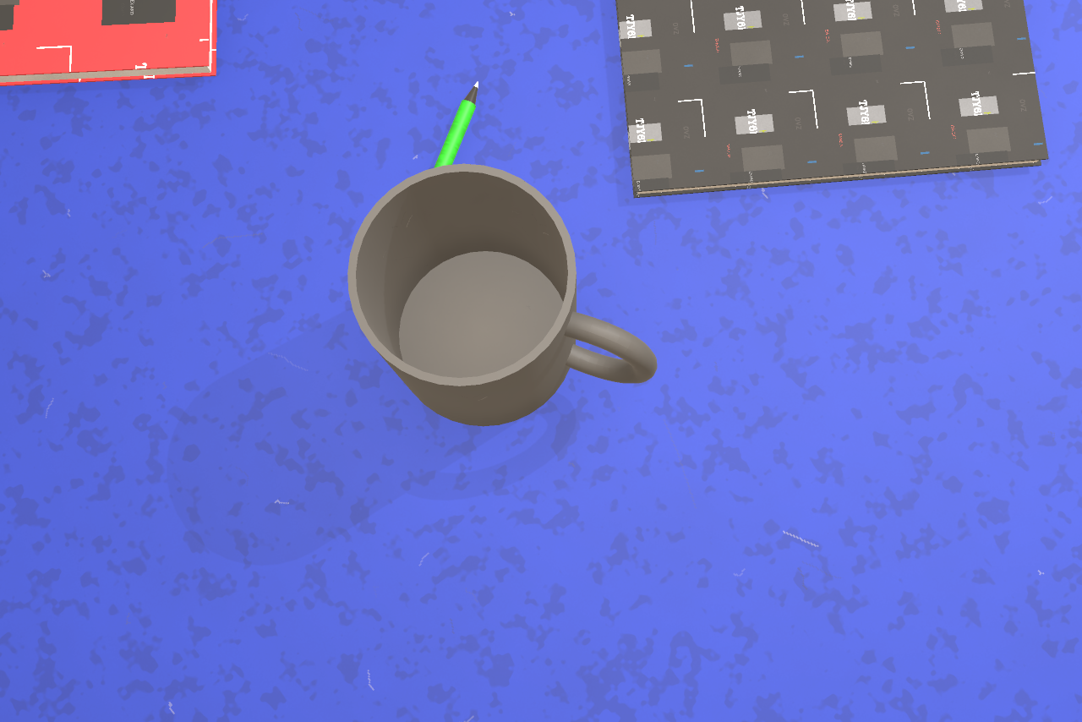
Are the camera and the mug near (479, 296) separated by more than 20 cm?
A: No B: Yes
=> B: Yes
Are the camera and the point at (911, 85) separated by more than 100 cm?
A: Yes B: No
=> B: No
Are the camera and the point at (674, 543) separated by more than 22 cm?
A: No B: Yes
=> B: Yes
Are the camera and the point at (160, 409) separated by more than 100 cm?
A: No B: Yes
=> A: No
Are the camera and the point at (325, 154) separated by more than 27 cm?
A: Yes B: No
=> A: Yes
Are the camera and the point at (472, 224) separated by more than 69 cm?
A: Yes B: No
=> B: No
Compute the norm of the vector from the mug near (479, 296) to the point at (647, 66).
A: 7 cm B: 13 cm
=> B: 13 cm
